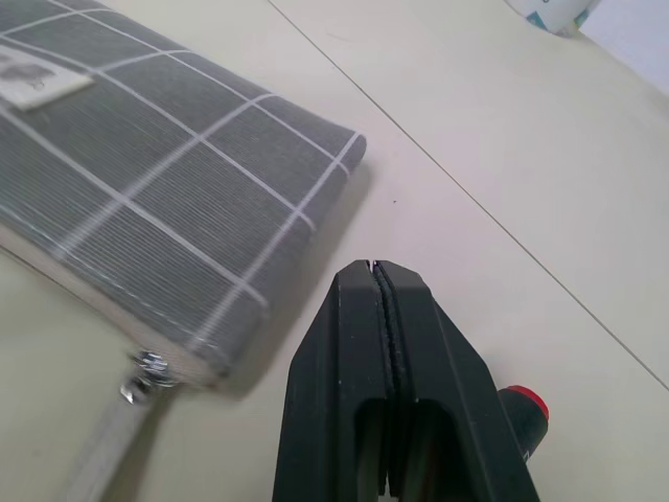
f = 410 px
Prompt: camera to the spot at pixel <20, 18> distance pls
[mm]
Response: 146 mm

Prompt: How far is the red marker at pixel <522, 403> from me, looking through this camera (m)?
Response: 0.120 m

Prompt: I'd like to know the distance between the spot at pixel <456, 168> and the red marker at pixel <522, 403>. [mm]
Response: 135 mm

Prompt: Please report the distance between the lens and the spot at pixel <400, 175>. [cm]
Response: 20.2 cm

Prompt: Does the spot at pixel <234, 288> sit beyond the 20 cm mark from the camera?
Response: No

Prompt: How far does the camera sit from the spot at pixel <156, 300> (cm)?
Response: 10.3 cm

